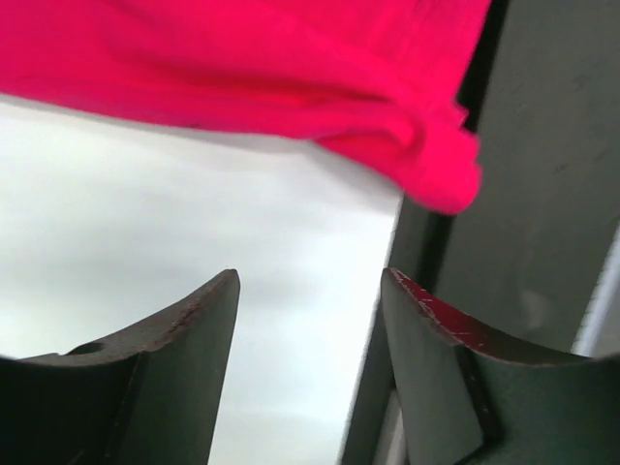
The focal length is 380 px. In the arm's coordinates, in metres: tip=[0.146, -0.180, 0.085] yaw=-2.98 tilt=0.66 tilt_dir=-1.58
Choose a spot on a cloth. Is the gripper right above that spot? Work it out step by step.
Cloth: at (358, 77)
Where the gripper would land: (294, 235)
Gap right in the picture ≈ 0.033 m
Gap up in the picture ≈ 0.085 m
Picture right, in the arm's axes = (cos(yaw), sin(yaw)) = (cos(-2.98), sin(-2.98)) = (-0.987, -0.161)
Picture up, in the arm's axes = (-sin(yaw), cos(yaw)) = (0.161, -0.987)
Move = gap right × picture right + gap up × picture up = 0.033 × (-0.987, -0.161) + 0.085 × (0.161, -0.987) = (-0.019, -0.089) m
Goal = tip + move = (0.146, -0.180) + (-0.019, -0.089) = (0.127, -0.269) m
Distance to move = √((-0.019)² + (-0.089)²) = 0.091 m
Lined up (within 0.02 m)? 0.091 ≥ 0.02, so no
